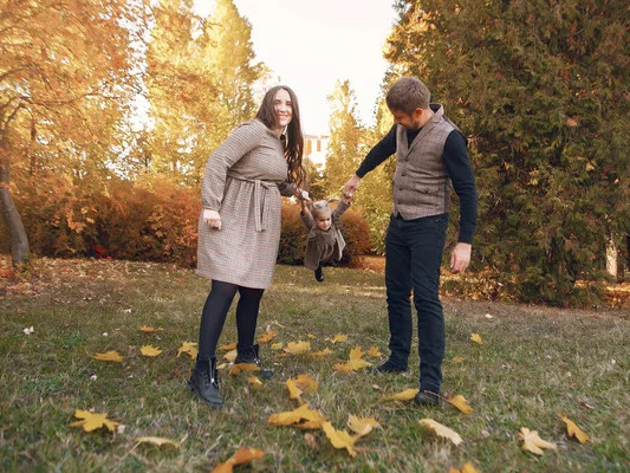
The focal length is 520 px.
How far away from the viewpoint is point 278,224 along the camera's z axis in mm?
3060

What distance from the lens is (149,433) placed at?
7.19 feet

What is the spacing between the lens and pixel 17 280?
264 inches

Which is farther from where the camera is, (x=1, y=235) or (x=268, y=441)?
(x=1, y=235)

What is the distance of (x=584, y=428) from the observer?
2.40 metres

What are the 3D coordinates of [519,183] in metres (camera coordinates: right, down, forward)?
(2.93, -0.75, 7.39)

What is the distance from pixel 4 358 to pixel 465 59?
6.70 m

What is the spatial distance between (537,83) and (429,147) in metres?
5.15

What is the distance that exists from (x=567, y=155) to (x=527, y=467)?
5911mm

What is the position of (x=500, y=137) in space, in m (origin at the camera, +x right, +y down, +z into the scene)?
(2.64, -1.40, 7.34)

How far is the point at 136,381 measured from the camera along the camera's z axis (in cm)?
297

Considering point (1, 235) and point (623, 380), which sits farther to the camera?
point (1, 235)

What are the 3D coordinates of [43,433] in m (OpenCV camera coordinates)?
(-1.08, 0.79, 2.12)

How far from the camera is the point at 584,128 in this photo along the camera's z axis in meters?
7.00

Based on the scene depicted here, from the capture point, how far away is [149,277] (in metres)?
8.23

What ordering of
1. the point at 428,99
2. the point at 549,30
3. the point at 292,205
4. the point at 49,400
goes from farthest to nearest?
1. the point at 292,205
2. the point at 549,30
3. the point at 428,99
4. the point at 49,400

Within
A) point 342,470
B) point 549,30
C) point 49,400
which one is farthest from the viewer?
point 549,30

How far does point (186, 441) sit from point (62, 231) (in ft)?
29.7

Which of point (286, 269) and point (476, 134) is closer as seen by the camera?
point (476, 134)

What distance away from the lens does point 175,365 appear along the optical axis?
332 cm

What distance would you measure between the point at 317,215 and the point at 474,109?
5.01 metres

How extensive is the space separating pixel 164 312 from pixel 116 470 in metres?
3.36

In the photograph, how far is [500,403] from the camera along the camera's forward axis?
9.02 ft
